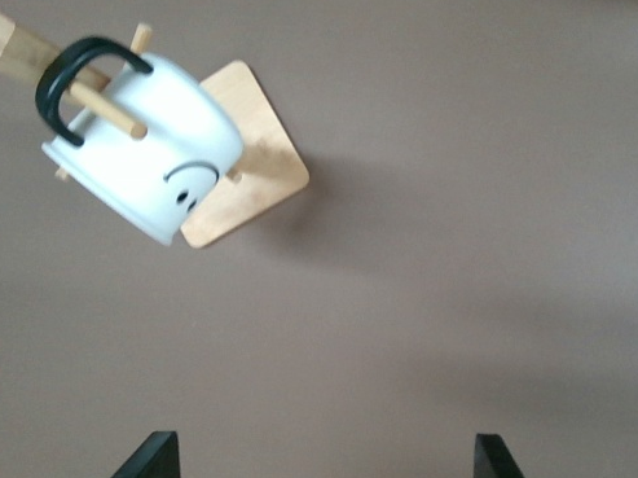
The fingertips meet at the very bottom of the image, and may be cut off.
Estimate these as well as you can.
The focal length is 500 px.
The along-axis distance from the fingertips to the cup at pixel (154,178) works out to 13.3 centimeters.
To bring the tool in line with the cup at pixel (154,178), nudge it left.
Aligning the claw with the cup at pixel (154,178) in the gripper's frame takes 10.7 centimeters left and 10.4 centimeters up.
